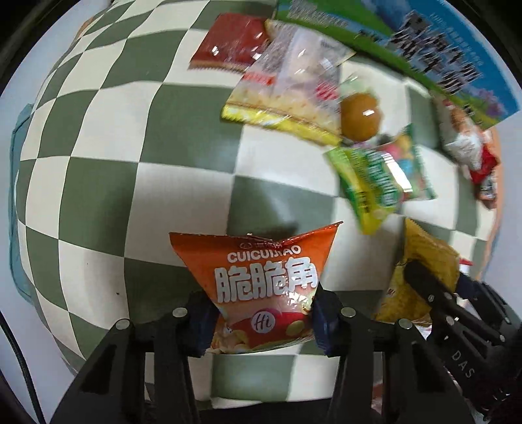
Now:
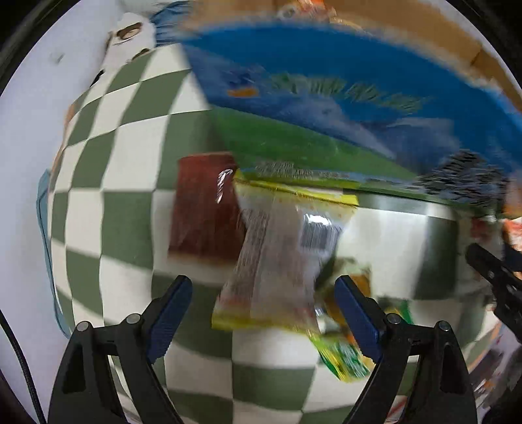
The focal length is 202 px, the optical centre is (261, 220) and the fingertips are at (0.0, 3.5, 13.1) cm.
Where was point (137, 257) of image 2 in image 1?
[151, 71]
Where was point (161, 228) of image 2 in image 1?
[187, 46]
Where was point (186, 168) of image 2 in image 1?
[221, 19]
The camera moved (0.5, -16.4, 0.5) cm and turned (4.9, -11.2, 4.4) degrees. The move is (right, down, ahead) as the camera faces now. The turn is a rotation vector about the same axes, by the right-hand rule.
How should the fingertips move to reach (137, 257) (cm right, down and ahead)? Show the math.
Match in image 1: (151, 71)
Lens distortion: too large to triangulate
Depth by eye: about 14.4 cm
Right of the camera: about -10.4 cm
Down from the camera: about 3.1 cm
Offset = (right, down, depth) - fingertips = (-10.4, 3.1, 14.4) - (0.0, 3.5, 13.1) = (-10.4, -0.4, 1.3) cm
Would the fingertips close on that exact spot? no
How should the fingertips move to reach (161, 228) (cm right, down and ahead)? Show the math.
Match in image 1: (187, 46)
Lens distortion: too large to triangulate
Depth by eye: about 14.2 cm
Right of the camera: about -7.8 cm
Down from the camera: about 0.6 cm
Offset = (right, down, depth) - fingertips = (-7.8, 0.6, 14.2) - (0.0, 3.5, 13.1) = (-7.8, -2.9, 1.1) cm
Would the fingertips close on that exact spot? no
